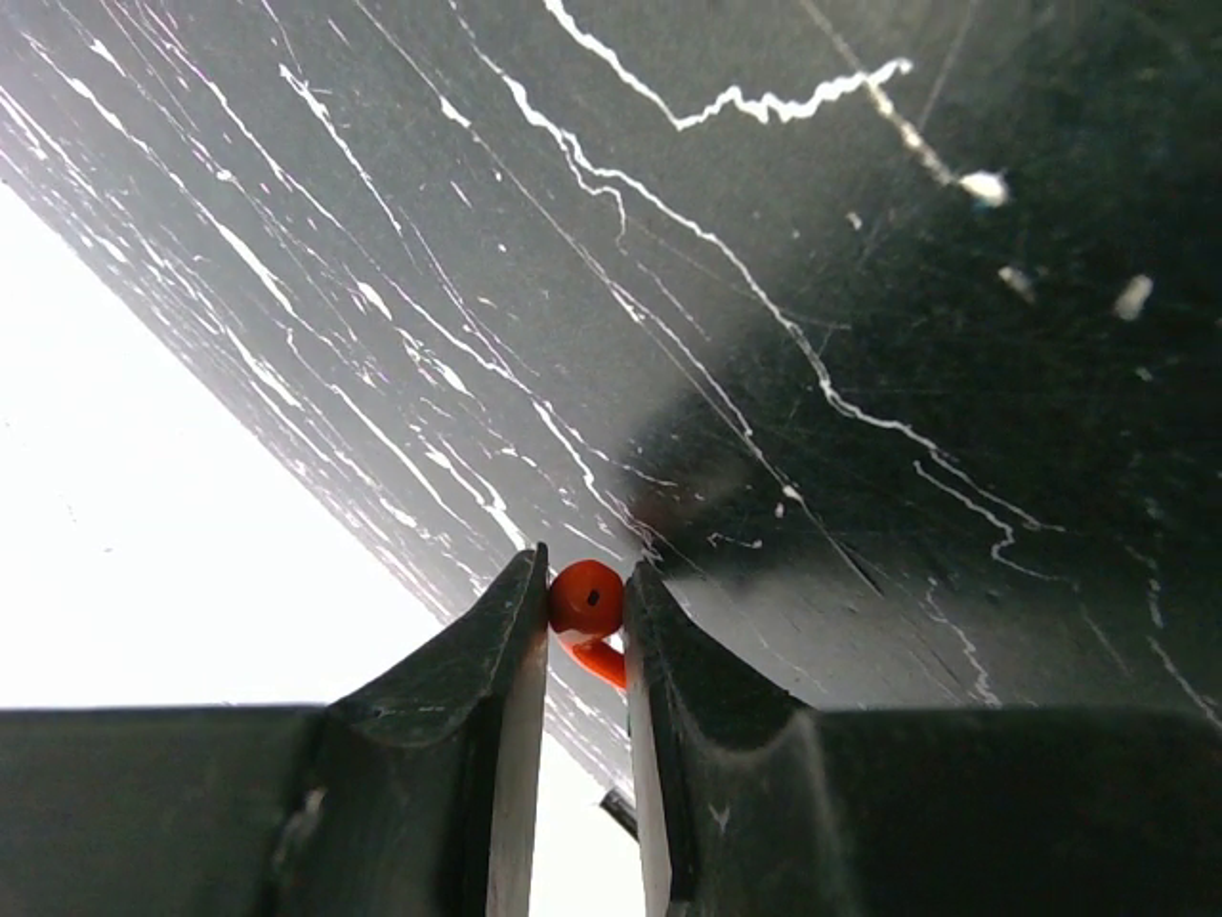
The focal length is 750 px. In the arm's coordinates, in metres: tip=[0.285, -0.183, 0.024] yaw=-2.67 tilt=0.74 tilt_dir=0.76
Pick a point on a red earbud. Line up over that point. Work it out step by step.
Red earbud: pixel (587, 591)
Spot straight below the gripper: (607, 538)
Offset right in the image ≈ 0.007 m, ignoring height (the point only appears left of the landing spot because of the viewpoint)
Offset up in the image ≈ 0.010 m, ignoring height (the point only appears below the landing spot because of the viewpoint)
Image right, in the arm's axes = (cos(yaw), sin(yaw)) = (cos(-2.67), sin(-2.67)) = (-0.891, -0.454)
Image up, in the arm's axes = (-sin(yaw), cos(yaw)) = (0.454, -0.891)
Move = offset right * image right + offset up * image up = 0.007 * (-0.891, -0.454) + 0.010 * (0.454, -0.891) = (-0.002, -0.012) m
New position = tip + move = (0.285, -0.183) + (-0.002, -0.012) = (0.283, -0.195) m
Length of the move = sqrt((-0.002)^2 + (-0.012)^2) = 0.012 m
Lined up already (within 0.02 m)? 0.012 < 0.02, so yes
